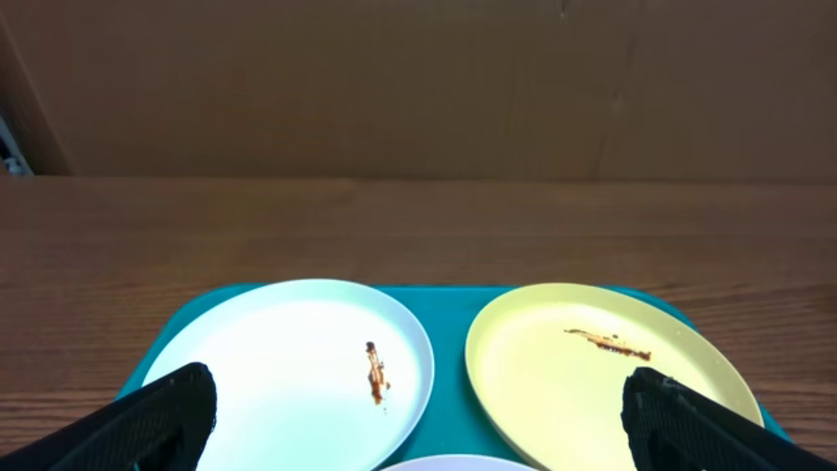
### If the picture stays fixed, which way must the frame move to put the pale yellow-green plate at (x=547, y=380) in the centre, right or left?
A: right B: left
A: right

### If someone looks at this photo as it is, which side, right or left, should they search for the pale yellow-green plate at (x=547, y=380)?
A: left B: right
B: right

